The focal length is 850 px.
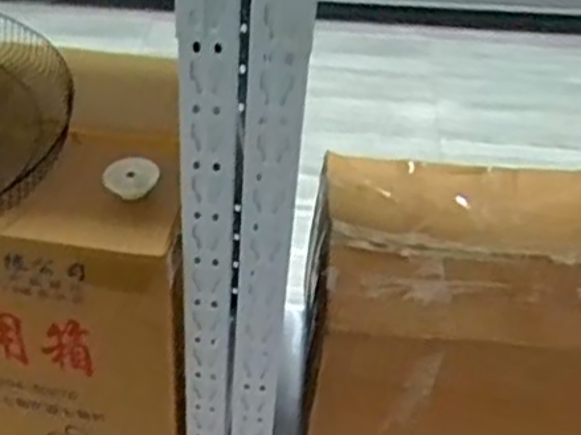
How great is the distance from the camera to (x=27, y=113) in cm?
107.5

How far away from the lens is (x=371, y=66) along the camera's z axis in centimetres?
234.2

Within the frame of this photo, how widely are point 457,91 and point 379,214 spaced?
1.12m

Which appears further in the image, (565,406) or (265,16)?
(565,406)

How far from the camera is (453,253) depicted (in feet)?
3.70

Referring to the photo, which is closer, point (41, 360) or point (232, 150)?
point (232, 150)

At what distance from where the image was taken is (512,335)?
1.00m

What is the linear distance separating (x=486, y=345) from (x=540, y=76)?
134.5 cm

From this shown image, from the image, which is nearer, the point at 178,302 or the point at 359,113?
the point at 178,302

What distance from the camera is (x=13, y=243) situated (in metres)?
0.88

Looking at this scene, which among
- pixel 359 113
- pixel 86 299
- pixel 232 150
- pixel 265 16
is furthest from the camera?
pixel 359 113

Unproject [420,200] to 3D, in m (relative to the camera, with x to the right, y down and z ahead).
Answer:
(0.174, -0.022, 1.199)

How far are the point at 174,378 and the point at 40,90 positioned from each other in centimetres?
39.5

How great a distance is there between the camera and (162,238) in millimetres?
880

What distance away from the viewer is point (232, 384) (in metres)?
1.00

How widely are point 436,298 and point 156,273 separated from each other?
14.02 inches

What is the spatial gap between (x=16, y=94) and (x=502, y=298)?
65.3 cm

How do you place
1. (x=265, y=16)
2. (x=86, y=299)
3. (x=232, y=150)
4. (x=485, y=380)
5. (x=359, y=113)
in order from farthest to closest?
(x=359, y=113)
(x=485, y=380)
(x=86, y=299)
(x=232, y=150)
(x=265, y=16)

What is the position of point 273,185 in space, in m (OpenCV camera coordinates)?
(-0.018, -0.029, 0.813)

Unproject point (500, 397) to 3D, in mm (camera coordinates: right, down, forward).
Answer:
(254, 221, 1062)

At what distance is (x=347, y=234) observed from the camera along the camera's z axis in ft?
3.75

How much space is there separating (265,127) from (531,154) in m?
1.46

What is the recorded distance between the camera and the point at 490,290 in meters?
1.06
